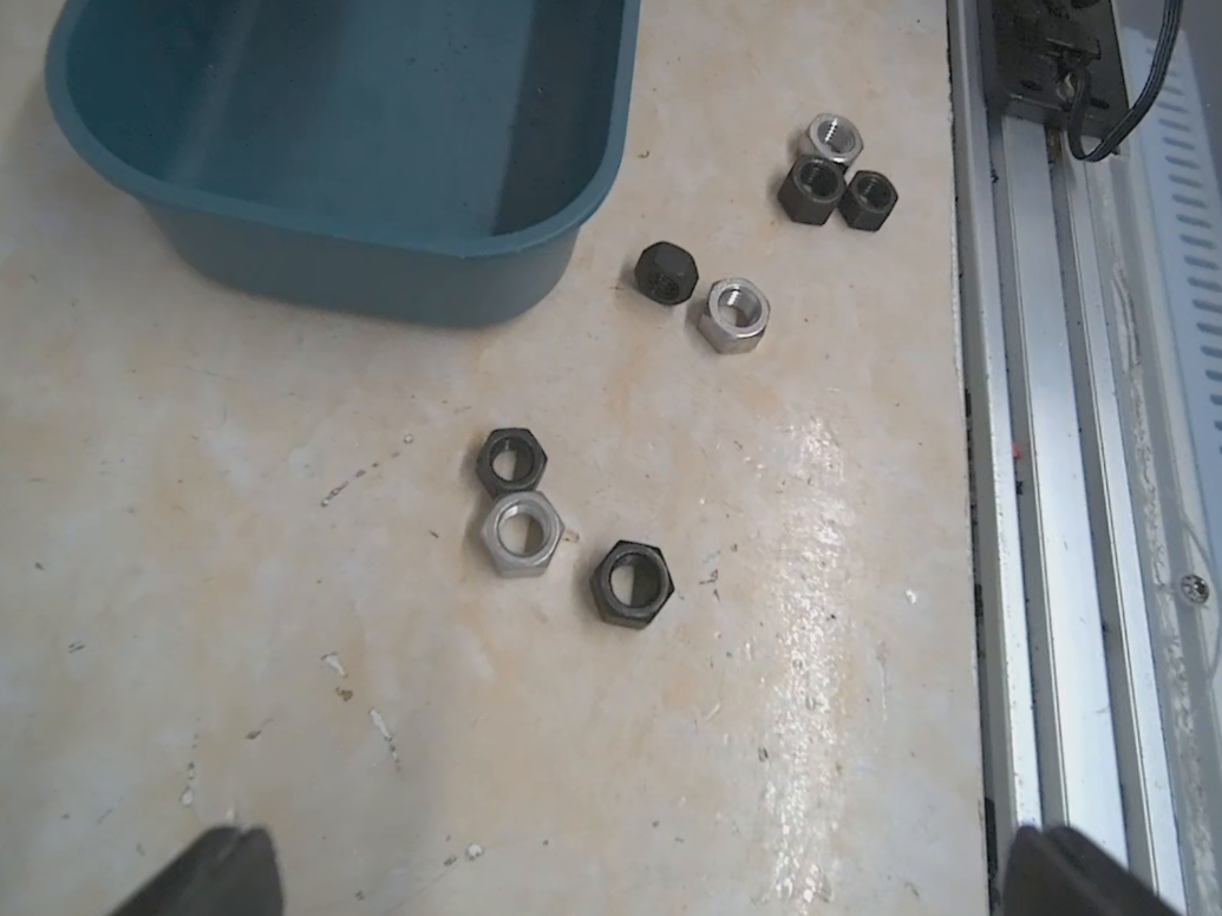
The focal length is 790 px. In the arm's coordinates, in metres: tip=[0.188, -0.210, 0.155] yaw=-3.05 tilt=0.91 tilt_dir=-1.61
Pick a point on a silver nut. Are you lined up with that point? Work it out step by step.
Silver nut: pixel (523, 508)
Going straight down, the gripper lands at: (537, 818)
Gap right in the image ≈ -0.008 m
Gap up in the image ≈ 0.083 m
Image right, in the arm's axes = (cos(yaw), sin(yaw)) = (cos(-3.05), sin(-3.05)) = (-0.996, -0.091)
Image up, in the arm's axes = (-sin(yaw), cos(yaw)) = (0.091, -0.996)
Move = gap right × image right + gap up × image up = -0.008 × (-0.996, -0.091) + 0.083 × (0.091, -0.996) = (0.016, -0.082) m
New position = tip + move = (0.188, -0.210) + (0.016, -0.082) = (0.204, -0.292) m
Distance to move = √(0.016² + (-0.082)²) = 0.084 m
Lined up (within 0.02 m)? 0.084 ≥ 0.02, so no
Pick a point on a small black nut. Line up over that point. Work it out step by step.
Small black nut: pixel (815, 177)
Going straight down, the gripper lands at: (537, 818)
Gap right in the image ≈ 0.106 m
Gap up in the image ≈ 0.220 m
Image right, in the arm's axes = (cos(yaw), sin(yaw)) = (cos(-3.05), sin(-3.05)) = (-0.996, -0.091)
Image up, in the arm's axes = (-sin(yaw), cos(yaw)) = (0.091, -0.996)
Move = gap right × image right + gap up × image up = 0.106 × (-0.996, -0.091) + 0.220 × (0.091, -0.996) = (-0.086, -0.229) m
New position = tip + move = (0.188, -0.210) + (-0.086, -0.229) = (0.102, -0.439) m
Distance to move = √((-0.086)² + (-0.229)²) = 0.245 m
Lined up to begin with (within 0.02 m)? 0.245 ≥ 0.02, so no
